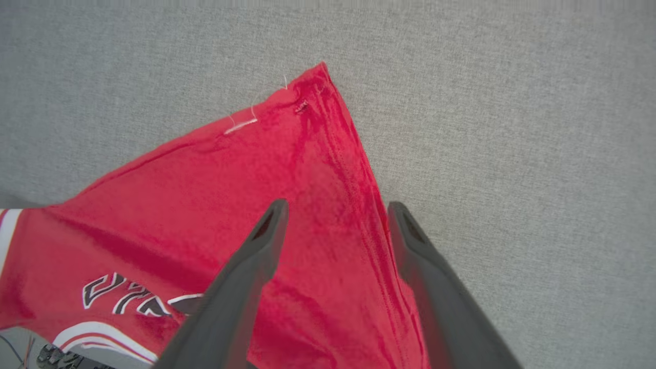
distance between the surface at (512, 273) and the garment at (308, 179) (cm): 16.7
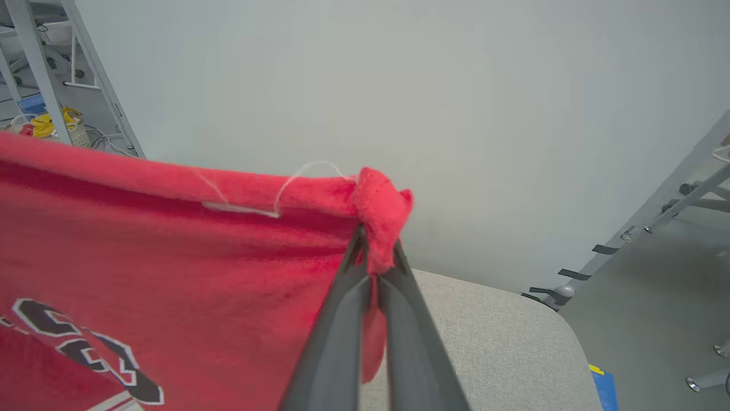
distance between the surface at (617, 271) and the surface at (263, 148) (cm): 132.4
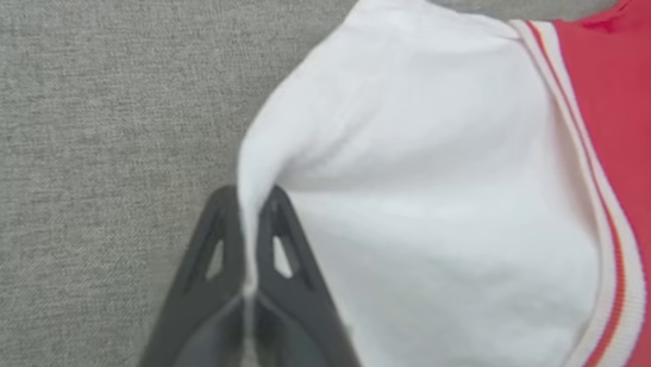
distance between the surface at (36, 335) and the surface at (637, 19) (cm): 23.4
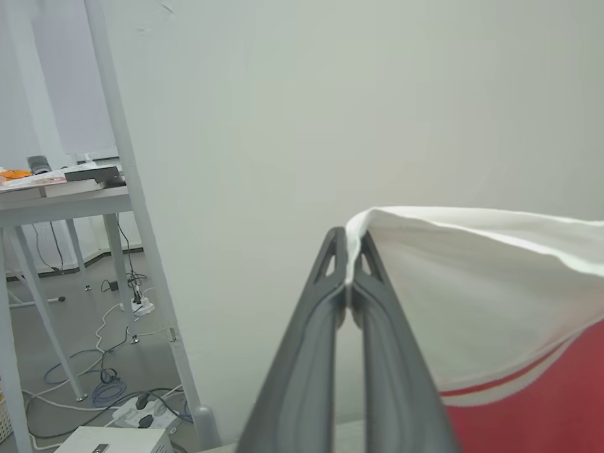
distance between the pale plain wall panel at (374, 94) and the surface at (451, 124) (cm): 15.5
